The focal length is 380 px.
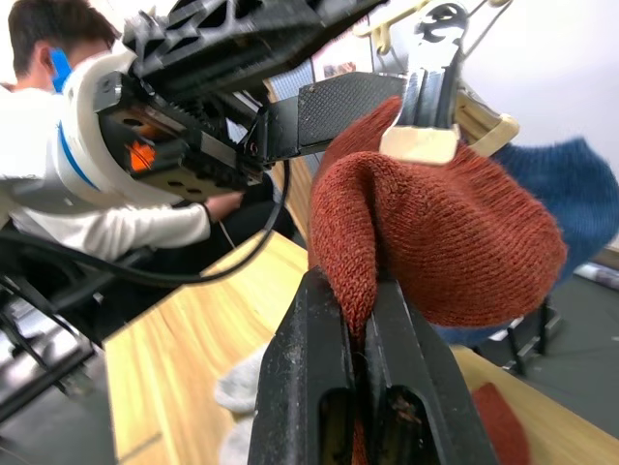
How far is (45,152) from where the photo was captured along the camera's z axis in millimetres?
166

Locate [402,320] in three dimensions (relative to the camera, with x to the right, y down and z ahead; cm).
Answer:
(1.6, 1.6, 6.7)

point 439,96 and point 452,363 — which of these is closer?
point 452,363

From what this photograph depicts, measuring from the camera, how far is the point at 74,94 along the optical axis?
0.140 metres

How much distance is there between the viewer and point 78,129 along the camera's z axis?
5.57 inches

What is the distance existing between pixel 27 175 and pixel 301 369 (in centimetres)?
17.8

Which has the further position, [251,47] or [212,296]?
[212,296]

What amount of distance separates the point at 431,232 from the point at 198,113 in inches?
3.90

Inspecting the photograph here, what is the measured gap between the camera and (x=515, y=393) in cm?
29.7

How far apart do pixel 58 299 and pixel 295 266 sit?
675 millimetres

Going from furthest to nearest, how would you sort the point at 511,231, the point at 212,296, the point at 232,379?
the point at 212,296 > the point at 232,379 > the point at 511,231

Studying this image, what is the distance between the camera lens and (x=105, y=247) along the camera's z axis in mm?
884

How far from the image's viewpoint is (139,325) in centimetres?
57.8

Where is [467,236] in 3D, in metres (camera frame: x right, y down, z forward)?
(0.034, 0.001, 0.081)

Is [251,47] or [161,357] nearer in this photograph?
[251,47]

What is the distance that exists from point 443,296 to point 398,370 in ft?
0.108

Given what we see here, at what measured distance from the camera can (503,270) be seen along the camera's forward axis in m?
0.084

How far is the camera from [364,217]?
78mm

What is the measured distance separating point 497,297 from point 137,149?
134mm

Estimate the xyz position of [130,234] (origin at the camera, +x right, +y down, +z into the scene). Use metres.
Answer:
(-0.428, 0.012, 0.901)

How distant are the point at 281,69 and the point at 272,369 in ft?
0.257

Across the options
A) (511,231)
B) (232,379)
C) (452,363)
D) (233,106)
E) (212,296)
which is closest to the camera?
(452,363)

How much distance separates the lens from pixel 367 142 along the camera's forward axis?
11.6cm
